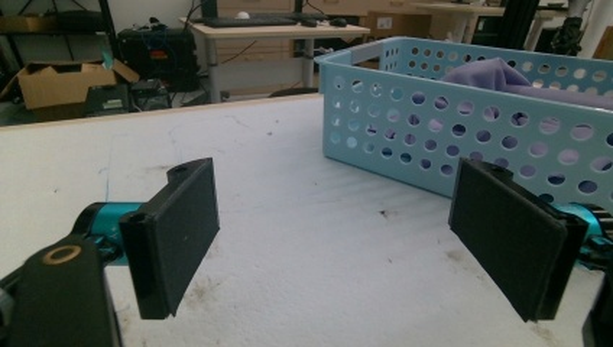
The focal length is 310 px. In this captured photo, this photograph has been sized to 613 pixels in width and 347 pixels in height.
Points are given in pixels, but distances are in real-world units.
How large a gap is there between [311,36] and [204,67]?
5.003ft

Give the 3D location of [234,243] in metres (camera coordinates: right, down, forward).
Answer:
(-0.043, 0.042, 0.188)

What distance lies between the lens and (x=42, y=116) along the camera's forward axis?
186.8 cm

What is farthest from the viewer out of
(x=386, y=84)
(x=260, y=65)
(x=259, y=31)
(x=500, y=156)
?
(x=260, y=65)

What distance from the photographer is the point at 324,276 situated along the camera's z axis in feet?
0.551

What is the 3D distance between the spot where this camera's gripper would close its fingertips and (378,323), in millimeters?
74

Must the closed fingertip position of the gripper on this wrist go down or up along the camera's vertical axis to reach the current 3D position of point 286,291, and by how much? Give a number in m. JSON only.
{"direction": "down", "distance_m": 0.052}

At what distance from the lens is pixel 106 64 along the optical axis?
2090 mm

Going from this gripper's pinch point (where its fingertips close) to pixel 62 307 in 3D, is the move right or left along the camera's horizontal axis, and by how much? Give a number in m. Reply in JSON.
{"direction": "left", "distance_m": 0.047}

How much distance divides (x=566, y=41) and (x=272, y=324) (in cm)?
217.8

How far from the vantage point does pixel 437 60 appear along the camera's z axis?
13.54 inches

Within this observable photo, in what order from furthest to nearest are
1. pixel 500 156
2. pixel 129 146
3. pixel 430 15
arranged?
1. pixel 430 15
2. pixel 129 146
3. pixel 500 156

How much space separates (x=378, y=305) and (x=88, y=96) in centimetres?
161.6

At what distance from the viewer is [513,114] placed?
7.40 inches

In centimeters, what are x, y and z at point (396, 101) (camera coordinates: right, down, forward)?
(6.4, -5.1, 22.3)

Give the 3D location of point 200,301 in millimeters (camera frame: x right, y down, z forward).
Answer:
(-52, 63, 153)

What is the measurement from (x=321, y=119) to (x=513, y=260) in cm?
30.8

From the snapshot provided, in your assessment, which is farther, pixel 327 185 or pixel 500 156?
pixel 327 185

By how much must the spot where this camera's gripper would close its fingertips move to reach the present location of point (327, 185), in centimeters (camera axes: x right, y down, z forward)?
(0.7, 0.2, 13.0)

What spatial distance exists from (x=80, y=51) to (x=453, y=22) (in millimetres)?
2808

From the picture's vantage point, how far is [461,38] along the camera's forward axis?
7.188ft

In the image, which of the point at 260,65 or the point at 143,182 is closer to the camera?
the point at 143,182

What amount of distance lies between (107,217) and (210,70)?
174.5 cm

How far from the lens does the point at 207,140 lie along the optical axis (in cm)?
30.5

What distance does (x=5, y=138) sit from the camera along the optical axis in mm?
294

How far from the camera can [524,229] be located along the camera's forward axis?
68mm

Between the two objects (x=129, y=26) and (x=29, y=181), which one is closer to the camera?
(x=29, y=181)
